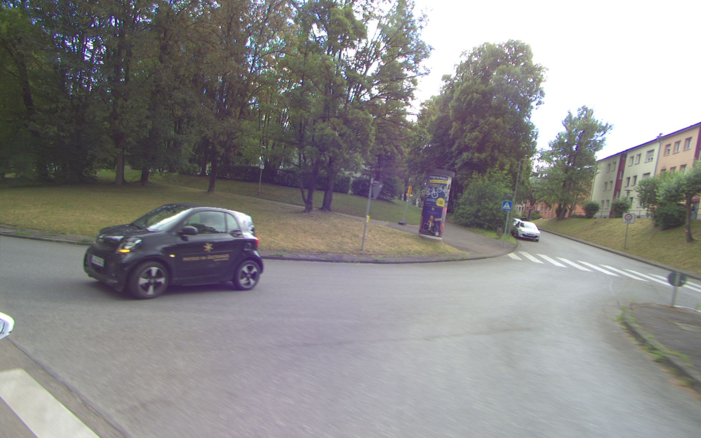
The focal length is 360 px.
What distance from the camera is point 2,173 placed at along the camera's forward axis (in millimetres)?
20221

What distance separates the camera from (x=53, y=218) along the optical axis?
12.9 meters

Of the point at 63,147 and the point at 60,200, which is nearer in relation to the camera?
the point at 60,200

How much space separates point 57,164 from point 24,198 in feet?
22.6

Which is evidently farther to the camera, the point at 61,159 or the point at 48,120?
the point at 61,159

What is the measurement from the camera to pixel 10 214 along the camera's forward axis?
42.7 feet

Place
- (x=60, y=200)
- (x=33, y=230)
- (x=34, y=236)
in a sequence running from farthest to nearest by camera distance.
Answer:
1. (x=60, y=200)
2. (x=33, y=230)
3. (x=34, y=236)

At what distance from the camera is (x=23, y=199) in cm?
1664

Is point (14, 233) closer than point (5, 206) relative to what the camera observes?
Yes

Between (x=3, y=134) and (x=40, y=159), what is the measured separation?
5560 mm

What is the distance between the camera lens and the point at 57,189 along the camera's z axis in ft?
71.9

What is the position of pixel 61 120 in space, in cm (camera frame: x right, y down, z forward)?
(-1596, -572, 1976)

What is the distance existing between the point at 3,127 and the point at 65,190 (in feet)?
14.0

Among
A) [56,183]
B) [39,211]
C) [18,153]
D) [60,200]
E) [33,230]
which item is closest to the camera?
[33,230]

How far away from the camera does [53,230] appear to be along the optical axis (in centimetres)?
1146

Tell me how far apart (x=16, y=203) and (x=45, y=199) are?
5.65ft

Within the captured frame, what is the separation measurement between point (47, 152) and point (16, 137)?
62.3 inches

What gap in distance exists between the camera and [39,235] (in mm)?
10807

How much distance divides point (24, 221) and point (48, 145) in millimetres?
14076

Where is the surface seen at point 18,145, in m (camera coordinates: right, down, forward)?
(-19.86, -4.77, 21.47)

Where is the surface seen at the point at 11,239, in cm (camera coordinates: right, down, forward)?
(-972, 28, 1030)

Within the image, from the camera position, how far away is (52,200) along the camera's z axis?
55.2 ft

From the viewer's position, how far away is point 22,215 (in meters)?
13.0
